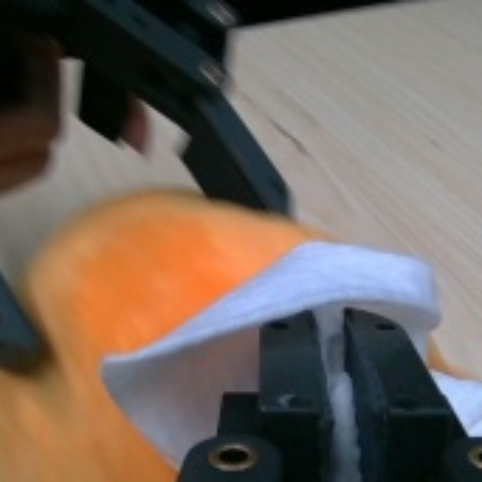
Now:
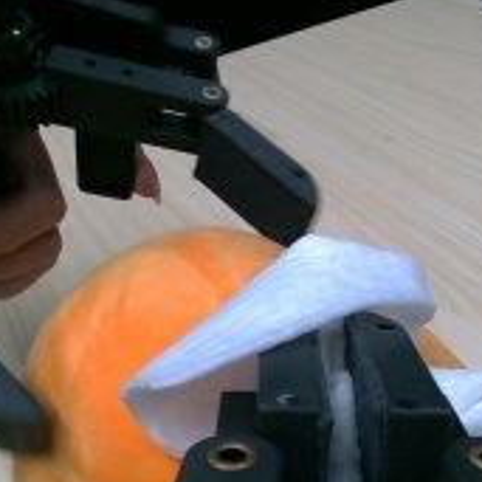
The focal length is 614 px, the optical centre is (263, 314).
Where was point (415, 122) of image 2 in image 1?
[461, 129]
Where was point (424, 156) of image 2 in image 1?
[467, 167]
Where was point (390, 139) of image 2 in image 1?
[433, 143]
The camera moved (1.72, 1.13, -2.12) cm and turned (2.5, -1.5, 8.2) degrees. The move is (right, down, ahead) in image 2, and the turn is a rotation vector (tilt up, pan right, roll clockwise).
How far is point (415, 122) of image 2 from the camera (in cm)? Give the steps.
Same point in image 1: (461, 129)
Lens distortion: small
Without the rotation = (461, 129) rotated by (-2.5, 1.5, -8.2) degrees = (450, 129)
Disparity in x = 450 - 415 = 35 px
Pixels from centre = 450 - 263 = 187 px
Depth = (focal length · move right - pixels from centre · move ahead) / disparity = (614 · 1.72 - 187 · (-2.12)) / 35 = (1056.08 - (-396.44)) / 35 = 1452.52 / 35 = 41.5 cm
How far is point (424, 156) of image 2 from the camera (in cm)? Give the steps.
Same point in image 1: (467, 167)
Lens distortion: small
Without the rotation = (467, 167) rotated by (-2.5, 1.5, -8.2) degrees = (462, 165)
Disparity in x = 462 - 424 = 38 px
Pixels from centre = 462 - 263 = 199 px
Depth = (focal length · move right - pixels from centre · move ahead) / disparity = (614 · 1.72 - 199 · (-2.12)) / 38 = (1056.08 - (-421.88)) / 38 = 1477.96 / 38 = 38.9 cm
